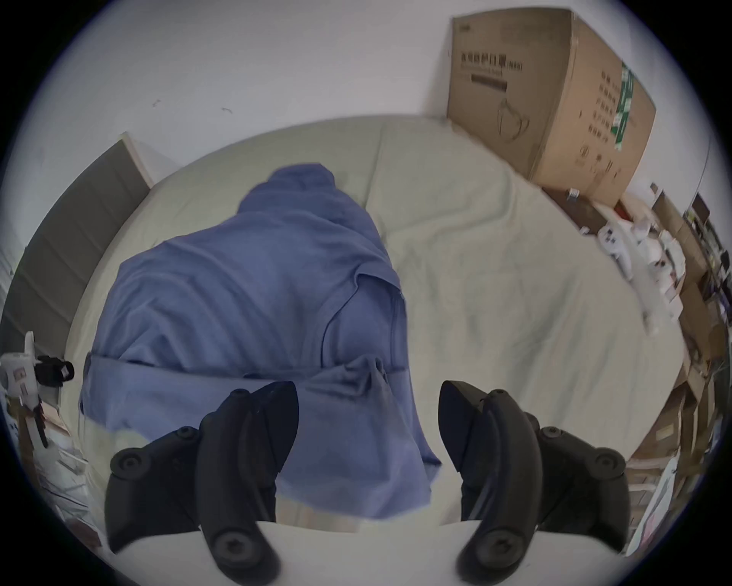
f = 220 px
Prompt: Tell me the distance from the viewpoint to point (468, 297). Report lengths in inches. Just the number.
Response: 9.0

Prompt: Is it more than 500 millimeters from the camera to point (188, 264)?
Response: No

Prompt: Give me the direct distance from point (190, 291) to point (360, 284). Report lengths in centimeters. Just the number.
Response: 23.5

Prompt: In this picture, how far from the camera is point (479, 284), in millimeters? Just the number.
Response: 236

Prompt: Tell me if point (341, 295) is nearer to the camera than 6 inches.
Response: No

